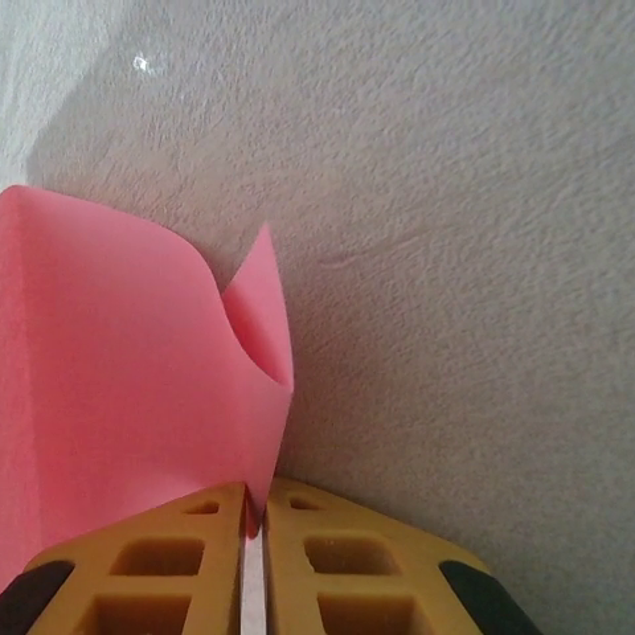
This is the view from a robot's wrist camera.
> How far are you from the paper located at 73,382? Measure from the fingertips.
5cm
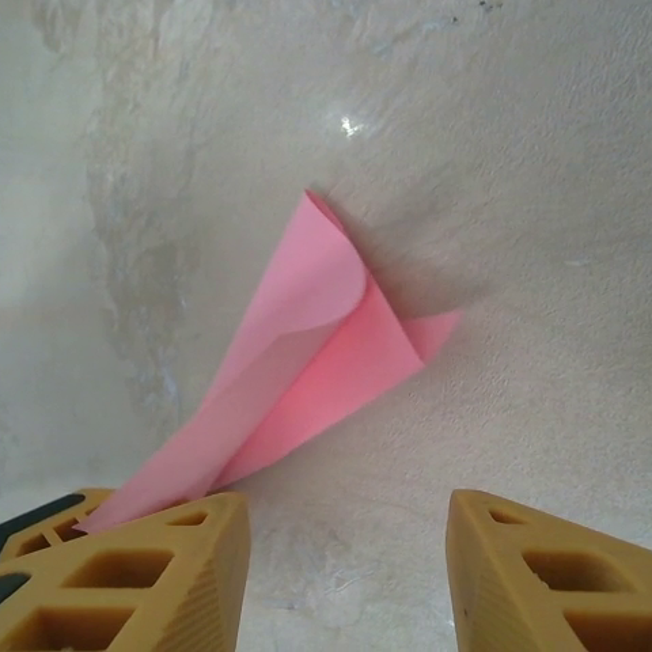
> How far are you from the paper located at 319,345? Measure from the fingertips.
9cm
